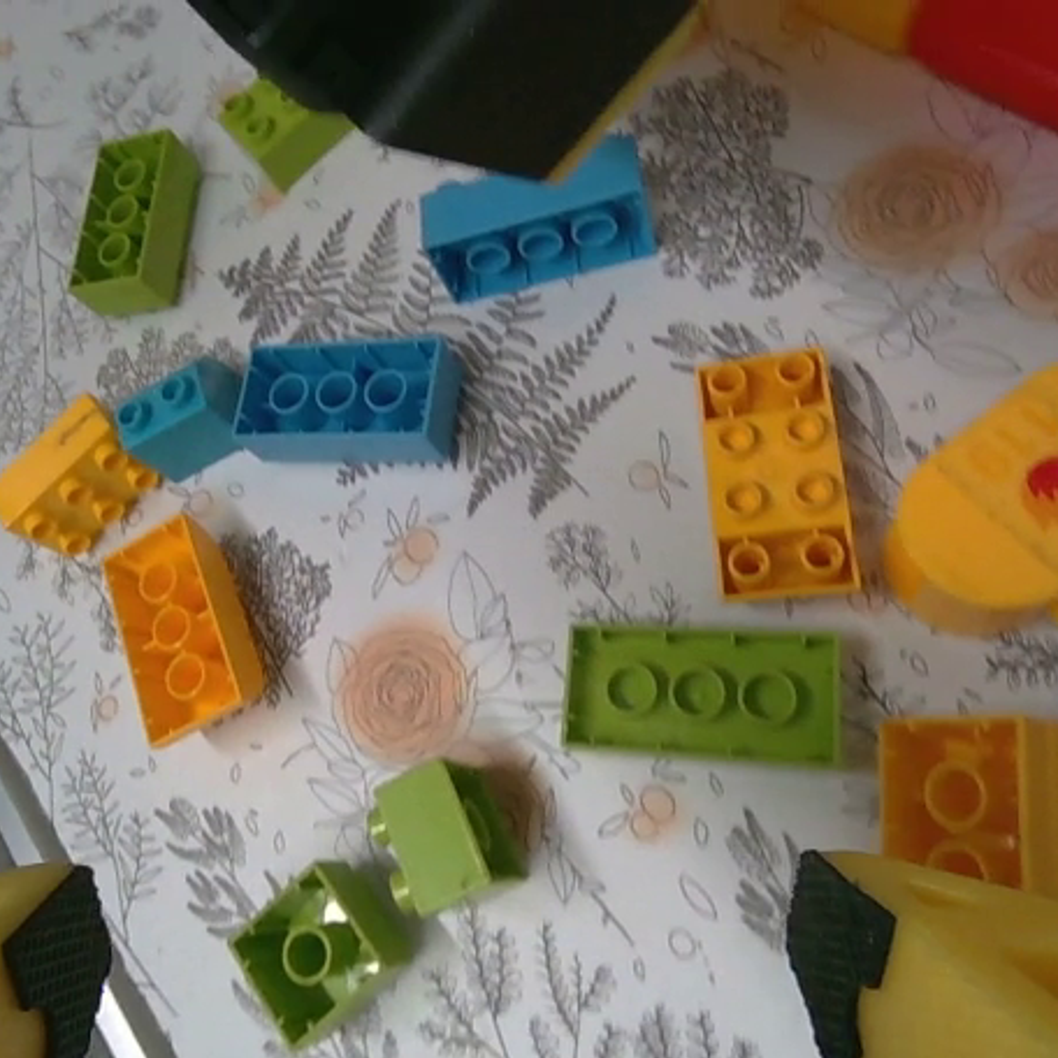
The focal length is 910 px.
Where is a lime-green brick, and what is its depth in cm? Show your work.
Location: (147, 175)
Edge pixels: (118, 314), (157, 133)
Size in pixels = sqrt((157 - 118)^2 + (314 - 133)^2) = 185 px
Physical size ≈ 7.0 cm
Depth = focal length * physical size / size in pixels = 910 * 7.0 / 185 = 34.4 cm
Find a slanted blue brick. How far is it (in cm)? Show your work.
Location: (499, 233)
Edge pixels: (426, 251), (643, 192)
Size in pixels = sqrt((643 - 426)^2 + (251 - 192)^2) = 225 px
Physical size ≈ 6.3 cm
Depth = focal length * physical size / size in pixels = 910 * 6.3 / 225 = 25.5 cm
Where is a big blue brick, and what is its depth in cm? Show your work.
Location: (175, 423)
Edge pixels: (163, 381), (207, 462)
Size in pixels = sqrt((207 - 163)^2 + (462 - 381)^2) = 92 px
Physical size ≈ 3.0 cm
Depth = focal length * physical size / size in pixels = 910 * 3.0 / 92 = 29.7 cm
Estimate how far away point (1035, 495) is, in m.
0.186
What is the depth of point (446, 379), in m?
0.263
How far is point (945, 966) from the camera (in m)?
0.067
